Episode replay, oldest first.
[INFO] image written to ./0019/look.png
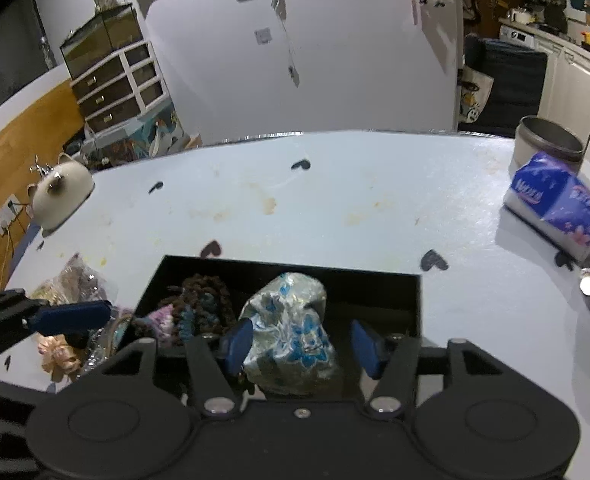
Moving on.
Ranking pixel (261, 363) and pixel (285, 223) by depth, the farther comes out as pixel (285, 223).
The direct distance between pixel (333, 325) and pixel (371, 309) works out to 32 millimeters.
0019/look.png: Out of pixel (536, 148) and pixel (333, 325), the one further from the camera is pixel (536, 148).
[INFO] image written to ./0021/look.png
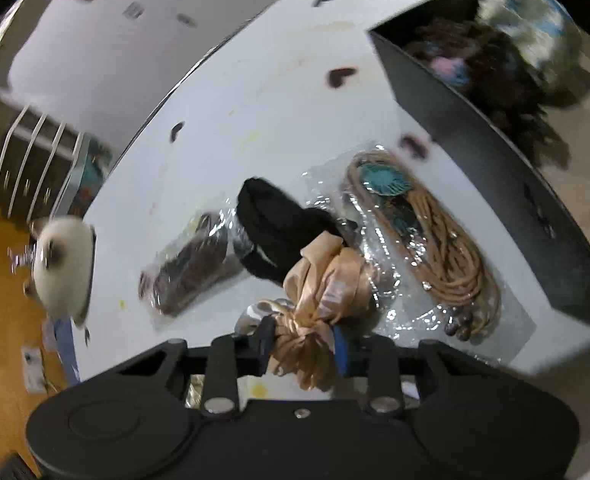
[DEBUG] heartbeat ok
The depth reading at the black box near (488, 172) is 111 millimeters.
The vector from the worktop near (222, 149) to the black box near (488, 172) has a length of 234 millimeters.
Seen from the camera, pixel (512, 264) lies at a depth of 123 millimeters.
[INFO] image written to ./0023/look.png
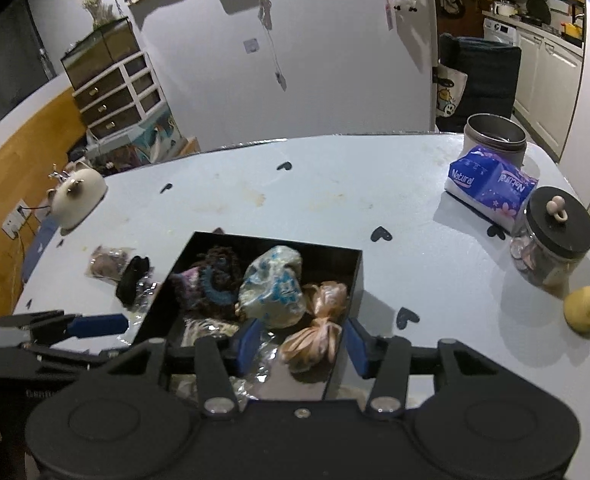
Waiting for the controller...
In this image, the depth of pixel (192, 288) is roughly 271 millimeters.
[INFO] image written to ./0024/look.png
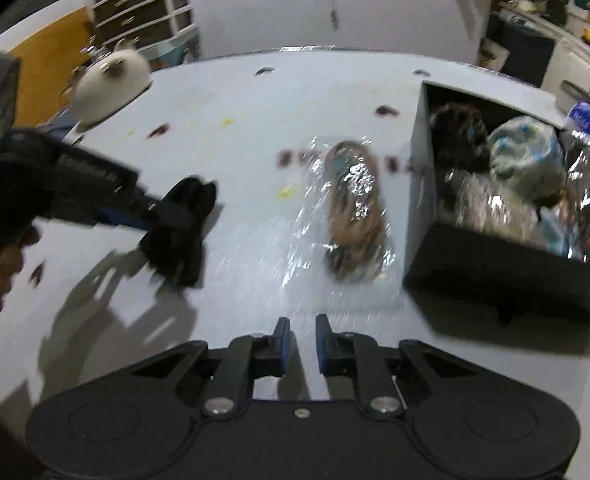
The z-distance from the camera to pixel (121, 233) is 232 millimeters.
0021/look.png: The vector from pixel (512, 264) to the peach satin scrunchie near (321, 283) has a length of 108 millimeters.
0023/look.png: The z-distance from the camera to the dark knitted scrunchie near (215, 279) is 288 millimeters.
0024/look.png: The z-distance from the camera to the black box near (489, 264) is 129 millimeters.
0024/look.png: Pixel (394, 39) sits 843 millimeters from the camera.
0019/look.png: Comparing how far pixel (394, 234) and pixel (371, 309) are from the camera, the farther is pixel (394, 234).
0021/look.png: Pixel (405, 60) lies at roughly 118 millimeters from the camera.
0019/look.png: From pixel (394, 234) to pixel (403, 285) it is 114 millimeters.
